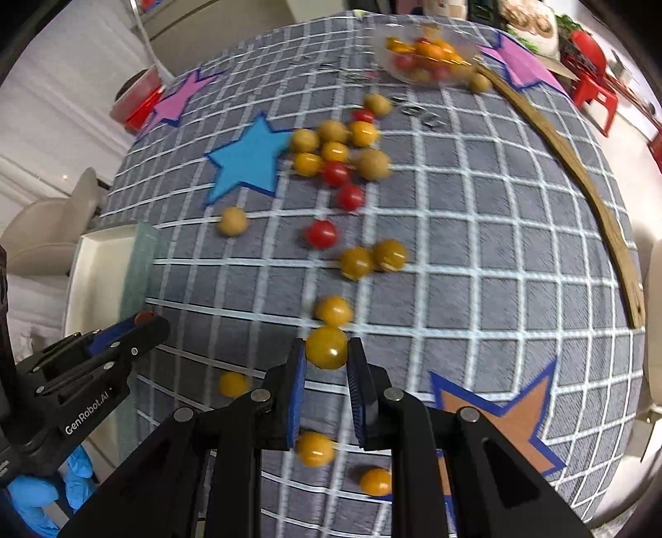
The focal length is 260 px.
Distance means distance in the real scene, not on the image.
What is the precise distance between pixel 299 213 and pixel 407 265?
0.095 m

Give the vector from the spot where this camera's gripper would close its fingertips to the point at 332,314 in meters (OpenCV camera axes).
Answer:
(0.004, -0.016, 0.032)

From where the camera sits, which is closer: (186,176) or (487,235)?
(487,235)

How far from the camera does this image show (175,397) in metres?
0.194

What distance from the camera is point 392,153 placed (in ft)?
0.636

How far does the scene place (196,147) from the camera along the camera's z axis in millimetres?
269

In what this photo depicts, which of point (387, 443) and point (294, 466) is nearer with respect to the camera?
point (387, 443)

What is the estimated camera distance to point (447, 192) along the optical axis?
0.174 metres

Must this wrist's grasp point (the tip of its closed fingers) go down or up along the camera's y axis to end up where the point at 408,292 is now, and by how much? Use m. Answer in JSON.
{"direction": "up", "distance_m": 0.030}

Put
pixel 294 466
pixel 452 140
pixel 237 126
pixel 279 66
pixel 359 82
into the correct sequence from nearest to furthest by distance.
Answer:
pixel 294 466 < pixel 452 140 < pixel 359 82 < pixel 237 126 < pixel 279 66

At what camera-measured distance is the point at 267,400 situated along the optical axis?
0.248ft

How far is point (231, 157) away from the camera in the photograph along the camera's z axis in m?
0.243

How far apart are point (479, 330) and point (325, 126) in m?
0.202

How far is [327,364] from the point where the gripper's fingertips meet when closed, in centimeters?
0.9

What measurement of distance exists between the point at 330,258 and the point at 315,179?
7.4cm

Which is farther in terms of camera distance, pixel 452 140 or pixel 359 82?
pixel 359 82

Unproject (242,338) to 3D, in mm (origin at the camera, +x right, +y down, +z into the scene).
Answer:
(-64, 44, 189)

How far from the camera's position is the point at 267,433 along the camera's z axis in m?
0.066

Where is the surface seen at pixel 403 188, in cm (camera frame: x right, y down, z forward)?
(6.2, -7.4, 18.4)

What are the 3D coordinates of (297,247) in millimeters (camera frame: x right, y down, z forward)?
(-21, -27, 195)

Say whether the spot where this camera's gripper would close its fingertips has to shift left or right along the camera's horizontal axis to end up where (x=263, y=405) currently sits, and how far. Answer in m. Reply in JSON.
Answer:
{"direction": "left", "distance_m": 0.021}

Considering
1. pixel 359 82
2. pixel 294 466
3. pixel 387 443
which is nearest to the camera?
pixel 387 443

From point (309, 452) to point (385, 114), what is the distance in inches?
11.43

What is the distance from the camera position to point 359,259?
0.538 feet

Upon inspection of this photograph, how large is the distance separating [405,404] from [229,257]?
0.609 ft

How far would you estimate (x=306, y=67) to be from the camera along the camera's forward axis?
260 millimetres

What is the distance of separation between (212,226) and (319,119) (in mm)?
154
